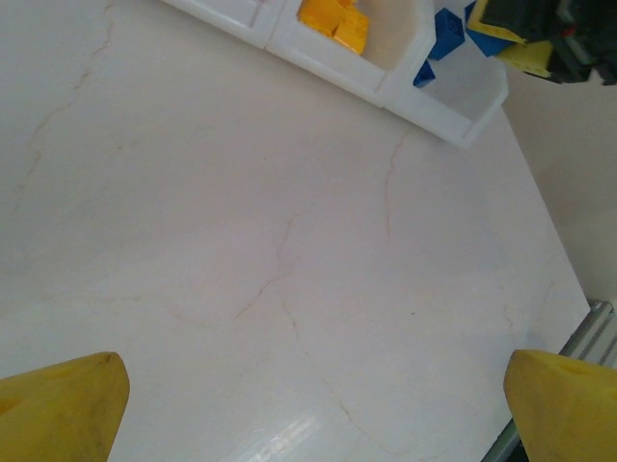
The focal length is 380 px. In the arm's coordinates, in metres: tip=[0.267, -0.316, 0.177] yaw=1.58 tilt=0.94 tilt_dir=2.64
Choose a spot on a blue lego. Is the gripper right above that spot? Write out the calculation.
Blue lego: at (448, 24)
Where the gripper would land: (162, 367)
Error right in the image ~ 0.250 m
Error up in the image ~ 0.353 m
Image right, in the arm's axes = (cos(yaw), sin(yaw)) = (cos(1.58), sin(1.58)) = (-0.009, 1.000)
Image up, in the arm's axes = (-sin(yaw), cos(yaw)) = (-1.000, -0.009)
Move = error right * image right + error up * image up = 0.250 * (-0.009, 1.000) + 0.353 * (-1.000, -0.009) = (-0.355, 0.247) m
Target = tip + move = (0.267, -0.316) + (-0.355, 0.247) = (-0.088, -0.069) m
Length of the move = sqrt((-0.355)**2 + 0.247**2) = 0.432 m
Lined up (within 0.02 m)? 0.432 >= 0.02, so no
